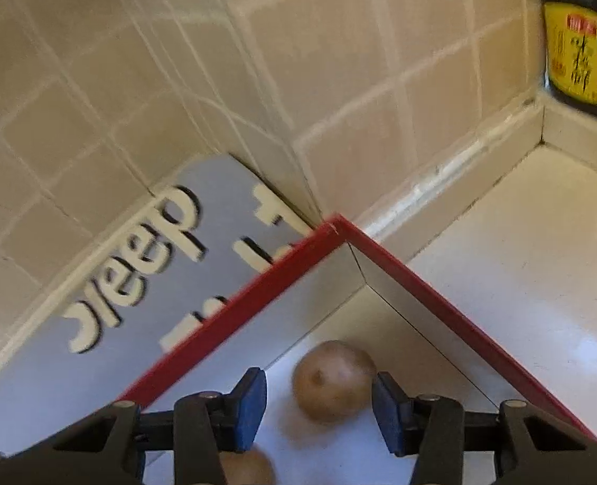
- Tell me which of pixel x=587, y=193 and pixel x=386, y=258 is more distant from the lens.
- pixel x=587, y=193
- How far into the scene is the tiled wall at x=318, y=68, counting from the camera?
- ~7.1 in
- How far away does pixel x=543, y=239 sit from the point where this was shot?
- ~10.1 in
